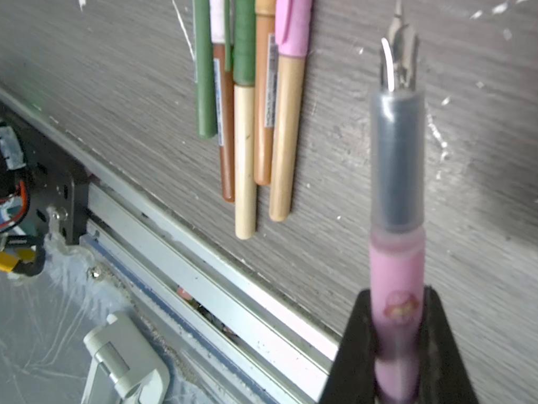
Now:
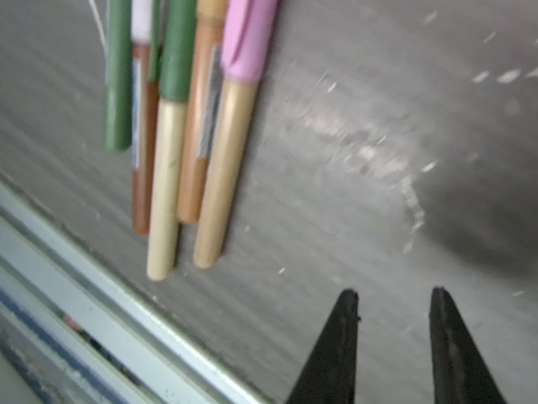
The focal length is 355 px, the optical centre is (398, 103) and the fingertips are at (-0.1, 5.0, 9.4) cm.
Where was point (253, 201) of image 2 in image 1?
[311, 161]
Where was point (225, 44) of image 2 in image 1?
[276, 29]
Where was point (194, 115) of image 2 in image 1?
[260, 93]
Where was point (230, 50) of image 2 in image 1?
[280, 33]
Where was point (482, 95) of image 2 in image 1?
[480, 29]
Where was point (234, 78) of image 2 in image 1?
[286, 56]
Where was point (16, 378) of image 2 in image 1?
[146, 345]
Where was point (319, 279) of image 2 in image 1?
[368, 220]
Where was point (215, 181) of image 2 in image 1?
[279, 143]
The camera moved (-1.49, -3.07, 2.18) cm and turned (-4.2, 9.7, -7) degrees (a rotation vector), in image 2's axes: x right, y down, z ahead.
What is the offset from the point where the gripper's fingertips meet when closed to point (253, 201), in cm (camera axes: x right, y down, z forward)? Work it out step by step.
Same point in image 1: (311, 161)
Lens distortion: small
Without the rotation = (311, 161) rotated by (4.2, -9.7, 7) degrees = (240, 122)
Shift in y = 122 - 201 = -79 px
Pixels from centre = 122 - 103 = 19 px
Depth = (focal length * move down - pixels from centre * move ahead) / shift = (355 * (-3.07) - 19 * 2.18) / (-79) = (-1089.85 - 41.42) / (-79) = -1131.27 / (-79) = 14.3 cm
Right of the camera ≈ -5.8 cm
Down from the camera ≈ 3.7 cm
From the fingertips = (right, down, depth) - fingertips = (-5.8, 3.7, 14.3) - (-0.1, 5.0, 9.4) = (-5.7, -1.3, 4.9) cm
Between the fingers? no
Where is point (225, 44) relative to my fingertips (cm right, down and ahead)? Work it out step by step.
Same point in image 1: (276, 29)
Lens distortion: small
Without the rotation = (276, 29) rotated by (4.2, -9.7, 7) degrees = (214, -25)
Shift in y = -25 - 44 = -69 px
Pixels from centre = -25 - 103 = -128 px
Depth = (focal length * move down - pixels from centre * move ahead) / shift = (355 * (-3.07) - (-128) * 2.18) / (-69) = (-1089.85 - (-279.04)) / (-69) = -810.81 / (-69) = 11.8 cm
Right of the camera = (x - centre x) * depth / focal length = (225 - 398) * 11.8 / 355 = -5.8 cm
Down from the camera = (y - centre y) * depth / focal length = (44 - 103) * 11.8 / 355 = -2.0 cm
From the fingertips = (right, down, depth) - fingertips = (-5.8, -2.0, 11.8) - (-0.1, 5.0, 9.4) = (-5.7, -7.0, 2.4) cm
Between the fingers? no
